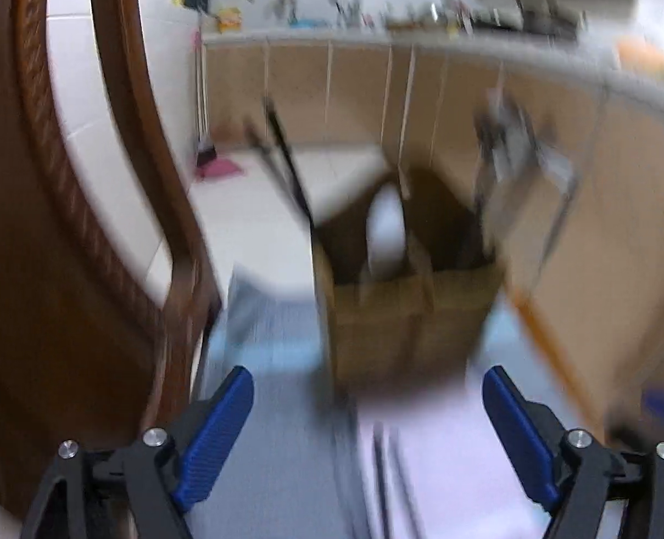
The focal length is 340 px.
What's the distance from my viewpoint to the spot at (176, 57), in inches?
roughly 46.6 inches
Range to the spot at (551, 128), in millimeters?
roughly 651 millimeters
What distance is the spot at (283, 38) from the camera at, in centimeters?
roughly 162.6 centimeters
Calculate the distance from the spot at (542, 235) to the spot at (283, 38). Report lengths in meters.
roughly 1.761 meters
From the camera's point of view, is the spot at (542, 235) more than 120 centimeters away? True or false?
false
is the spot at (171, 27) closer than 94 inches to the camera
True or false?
true
